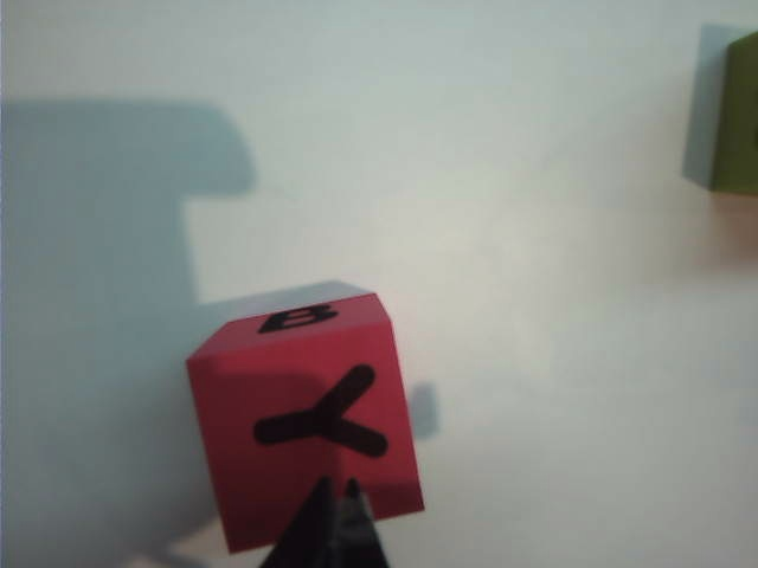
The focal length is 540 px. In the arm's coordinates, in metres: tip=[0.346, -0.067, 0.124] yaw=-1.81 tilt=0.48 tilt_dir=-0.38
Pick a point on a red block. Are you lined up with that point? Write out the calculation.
Red block: pixel (299, 393)
Spot straight below the gripper: (340, 432)
Error right in the picture ≈ -0.011 m
Error up in the picture ≈ 0.010 m
Picture right, in the arm's axes = (cos(yaw), sin(yaw)) = (cos(-1.81), sin(-1.81)) = (-0.237, -0.972)
Picture up, in the arm's axes = (-sin(yaw), cos(yaw)) = (0.972, -0.237)
Move = error right · picture right + error up · picture up = -0.011 · (-0.237, -0.972) + 0.010 · (0.972, -0.237) = (0.012, 0.008) m
Goal = tip + move = (0.346, -0.067) + (0.012, 0.008) = (0.358, -0.059) m
Distance to move = √(0.012² + 0.008²) = 0.014 m
Lined up (within 0.02 m)? 0.014 < 0.02, so yes
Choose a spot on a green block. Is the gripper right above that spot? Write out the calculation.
Green block: pixel (736, 166)
Spot straight below the gripper: (340, 432)
Error right in the picture ≈ 0.128 m
Error up in the picture ≈ 0.078 m
Picture right, in the arm's axes = (cos(yaw), sin(yaw)) = (cos(-1.81), sin(-1.81)) = (-0.237, -0.972)
Picture up, in the arm's axes = (-sin(yaw), cos(yaw)) = (0.972, -0.237)
Move = error right · picture right + error up · picture up = 0.128 · (-0.237, -0.972) + 0.078 · (0.972, -0.237) = (0.045, -0.143) m
Goal = tip + move = (0.346, -0.067) + (0.045, -0.143) = (0.391, -0.210) m
Distance to move = √(0.045² + (-0.143)²) = 0.150 m
Lined up (within 0.02 m)? 0.150 ≥ 0.02, so no
